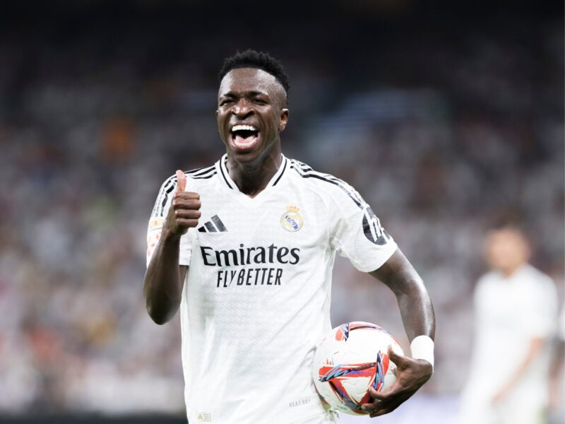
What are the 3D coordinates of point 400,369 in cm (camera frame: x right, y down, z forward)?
(43, 57, 648)

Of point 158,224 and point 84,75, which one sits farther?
point 84,75

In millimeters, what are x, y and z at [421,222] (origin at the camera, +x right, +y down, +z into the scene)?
(2063, 152, 26469)

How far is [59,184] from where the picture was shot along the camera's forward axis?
28906mm

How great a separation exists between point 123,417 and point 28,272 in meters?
6.35

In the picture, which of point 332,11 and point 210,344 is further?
point 332,11

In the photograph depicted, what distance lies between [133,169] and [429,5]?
7794 mm

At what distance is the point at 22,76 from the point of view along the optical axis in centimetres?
3369

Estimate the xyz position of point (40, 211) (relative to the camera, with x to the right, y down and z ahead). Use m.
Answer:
(-3.81, -0.01, 28.03)

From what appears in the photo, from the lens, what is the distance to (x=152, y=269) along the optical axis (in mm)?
6684

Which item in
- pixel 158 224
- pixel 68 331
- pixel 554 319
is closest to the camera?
pixel 158 224

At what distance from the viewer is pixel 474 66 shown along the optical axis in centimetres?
3172

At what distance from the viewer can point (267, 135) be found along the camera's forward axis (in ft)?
24.3

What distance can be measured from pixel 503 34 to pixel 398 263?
2563cm

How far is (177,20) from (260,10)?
5.38 feet

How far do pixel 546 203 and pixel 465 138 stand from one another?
297cm

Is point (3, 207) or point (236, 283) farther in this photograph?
point (3, 207)

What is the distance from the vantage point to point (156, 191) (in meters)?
28.8

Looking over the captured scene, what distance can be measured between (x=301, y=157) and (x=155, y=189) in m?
2.61

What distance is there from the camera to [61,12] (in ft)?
117

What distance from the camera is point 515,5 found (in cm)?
3378

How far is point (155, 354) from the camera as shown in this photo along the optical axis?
2352cm

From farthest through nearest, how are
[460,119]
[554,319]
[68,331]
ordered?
[460,119] → [68,331] → [554,319]
